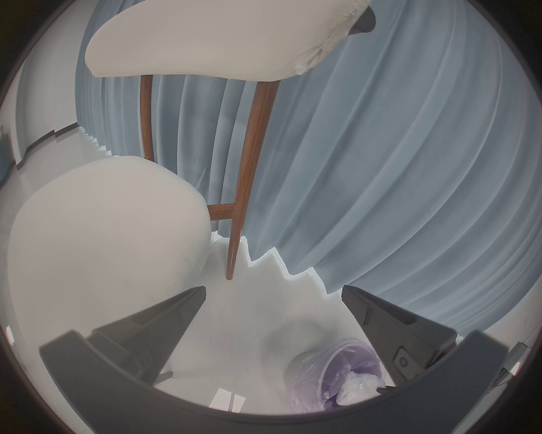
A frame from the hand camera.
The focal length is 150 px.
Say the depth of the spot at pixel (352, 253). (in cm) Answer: It's 50.4 cm away.
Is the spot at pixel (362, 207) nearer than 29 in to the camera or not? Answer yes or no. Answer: Yes.
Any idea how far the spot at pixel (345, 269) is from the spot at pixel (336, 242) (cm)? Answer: Around 13.0 cm, point to point.
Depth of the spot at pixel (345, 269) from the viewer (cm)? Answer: Maybe 53.0 cm.
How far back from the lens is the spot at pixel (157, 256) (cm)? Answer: 13.6 cm, roughly.
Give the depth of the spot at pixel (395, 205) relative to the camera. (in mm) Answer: Roughly 364 mm.
